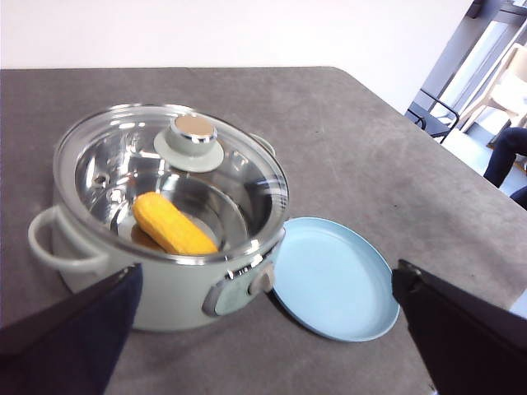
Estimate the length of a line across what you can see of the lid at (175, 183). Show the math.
Real span ≈ 23.8 cm
Edges: (55, 155), (286, 209)
Span in pixels = √((286 − 55)² + (209 − 155)²) = 237 px
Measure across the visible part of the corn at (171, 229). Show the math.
Real span ≈ 4.3 cm
Edges: (159, 244), (184, 216)
Span in pixels = √((184 − 159)² + (244 − 216)²) = 38 px
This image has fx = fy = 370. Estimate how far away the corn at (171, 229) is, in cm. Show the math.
Depth = focal length × real span / span in pixels = 370 × 4.3 / 38 = 41.9 cm
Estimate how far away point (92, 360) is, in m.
0.10
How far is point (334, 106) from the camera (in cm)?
95.7
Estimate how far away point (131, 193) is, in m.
0.44
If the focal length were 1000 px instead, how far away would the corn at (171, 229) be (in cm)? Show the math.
Depth = focal length × real span / span in pixels = 1000 × 4.3 / 38 = 113.2 cm
